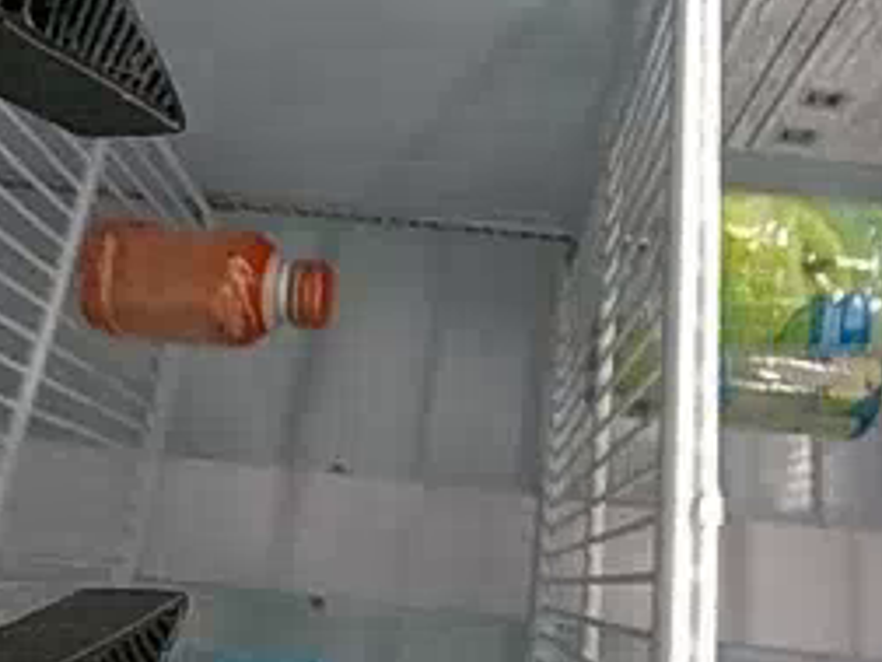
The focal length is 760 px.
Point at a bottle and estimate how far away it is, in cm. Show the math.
Location: (180, 285)
Opposite edges: (81, 273), (335, 299)
Span in pixels = √((335 − 81)² + (299 − 273)²) = 255 px
Physical span ≈ 13.0 cm
Distance from the camera = focal length × physical span ÷ span in pixels = 760 × 13.0 ÷ 255 = 38.7 cm
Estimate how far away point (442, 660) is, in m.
0.511
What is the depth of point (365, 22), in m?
0.369
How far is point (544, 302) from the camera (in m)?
0.586
